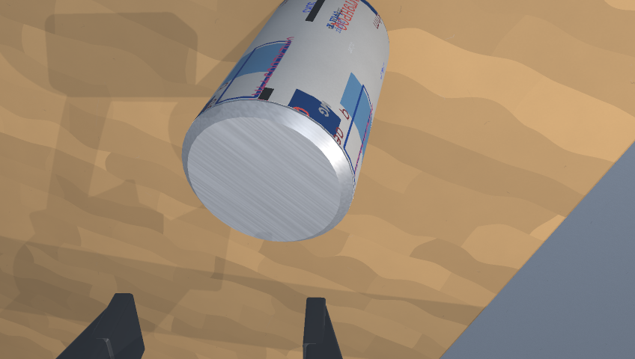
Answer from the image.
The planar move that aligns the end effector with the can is 0.014m right and 0.033m up.
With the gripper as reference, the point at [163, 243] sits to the left.
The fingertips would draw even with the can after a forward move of 0.059m.
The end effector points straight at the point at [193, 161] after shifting 0.023m left and 0.013m up.
